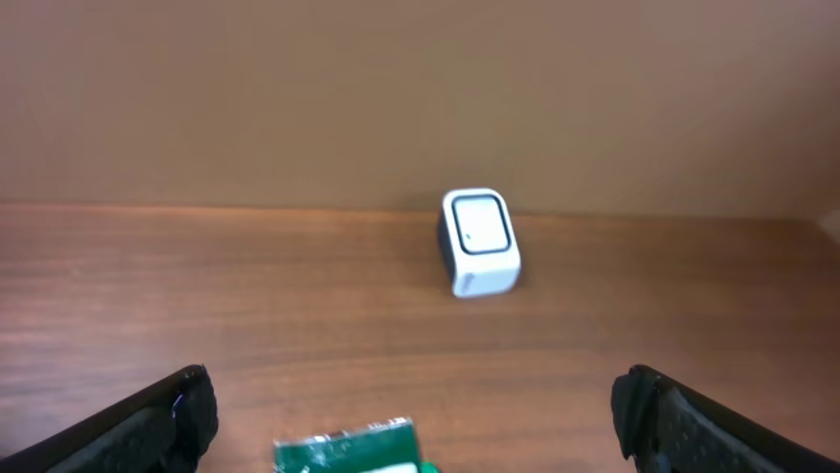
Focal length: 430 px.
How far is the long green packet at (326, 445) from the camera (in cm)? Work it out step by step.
Actual span ≈ 14.3 cm
Edges: (274, 445), (418, 445)
Span in pixels = 418 - 274 = 144 px
Depth = focal length * actual span / span in pixels = 430 * 14.3 / 144 = 42.7 cm
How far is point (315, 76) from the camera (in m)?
0.469
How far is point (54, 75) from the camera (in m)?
0.435
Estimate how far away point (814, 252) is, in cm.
74.3
